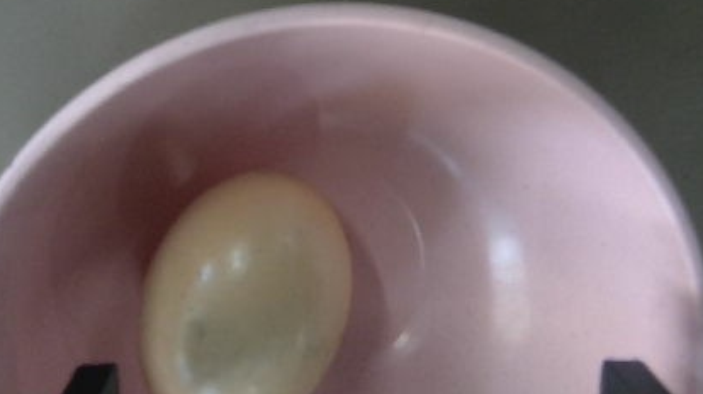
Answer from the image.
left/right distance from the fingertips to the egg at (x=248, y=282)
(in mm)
left: 21 millimeters

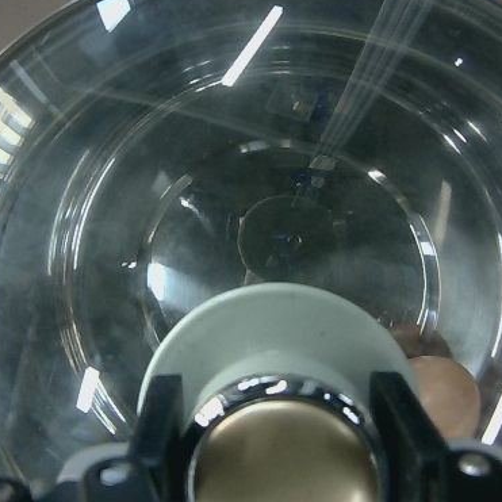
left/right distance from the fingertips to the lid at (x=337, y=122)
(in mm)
right: 32 millimeters

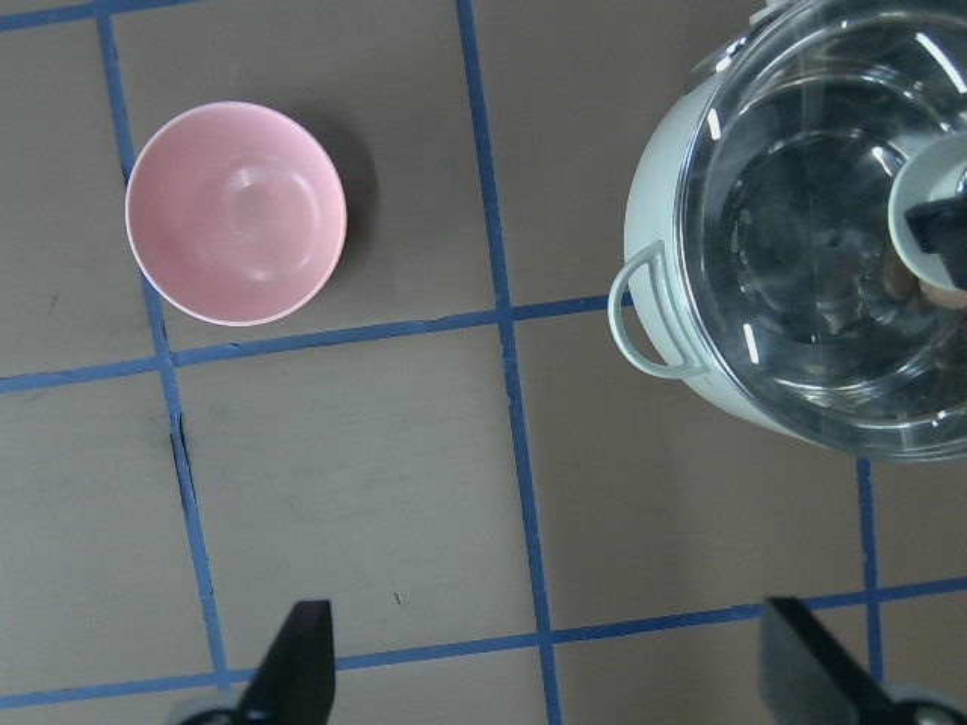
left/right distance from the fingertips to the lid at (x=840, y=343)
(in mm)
right: 207 millimeters

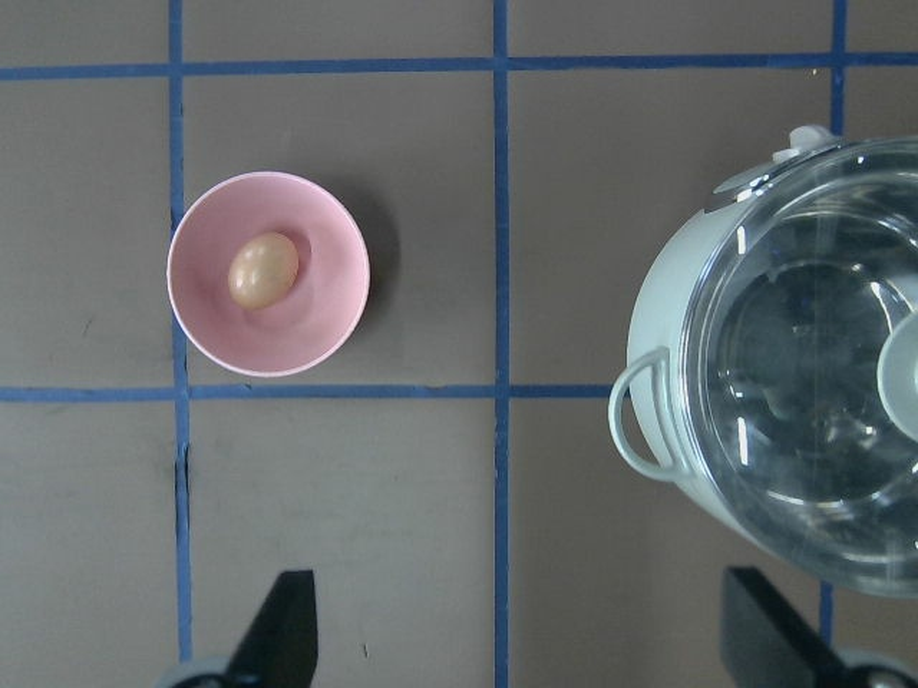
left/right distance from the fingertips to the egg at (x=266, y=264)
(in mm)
left: 150 millimeters

